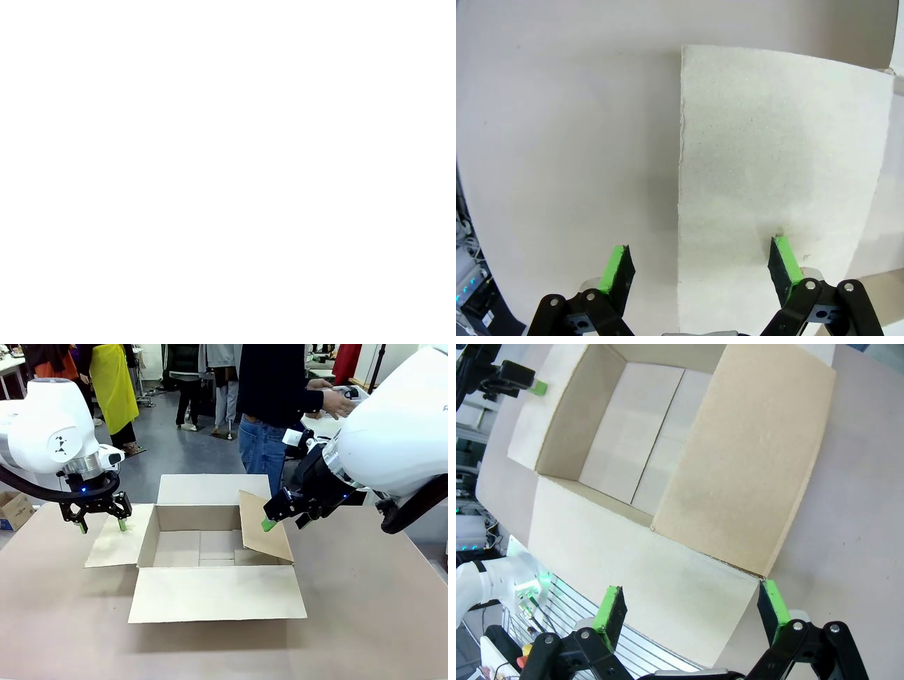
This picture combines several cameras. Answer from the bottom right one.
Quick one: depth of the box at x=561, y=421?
Maybe 0.348 meters.
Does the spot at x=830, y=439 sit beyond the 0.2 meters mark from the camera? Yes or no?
yes
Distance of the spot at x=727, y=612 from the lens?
Close to 0.256 meters.
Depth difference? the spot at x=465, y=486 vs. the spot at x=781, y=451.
That's about 1.314 meters.
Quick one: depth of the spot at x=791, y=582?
0.322 meters from the camera.
